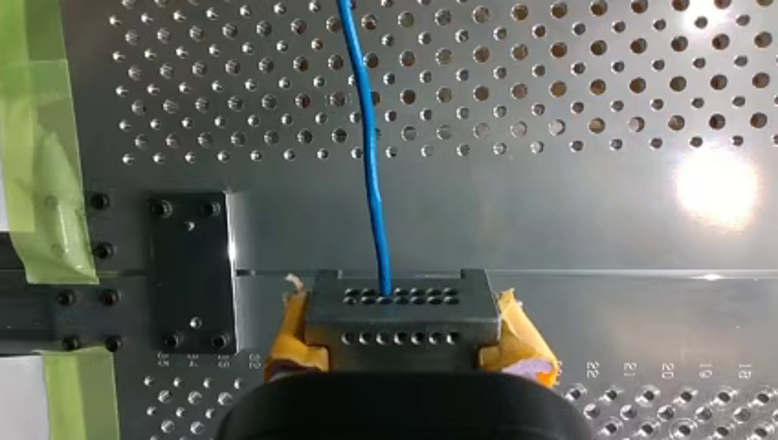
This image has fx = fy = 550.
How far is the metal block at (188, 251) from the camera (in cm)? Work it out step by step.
Physical span ≈ 9.6 cm
Edges: (185, 195), (196, 352)
Span in pixels = √((196 − 185)² + (352 − 195)²) = 157 px
Depth = focal length × physical span ÷ span in pixels = 550 × 9.6 ÷ 157 = 33.6 cm
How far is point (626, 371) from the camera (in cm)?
31.1
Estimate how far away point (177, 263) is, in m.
0.33
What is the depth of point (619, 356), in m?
0.31
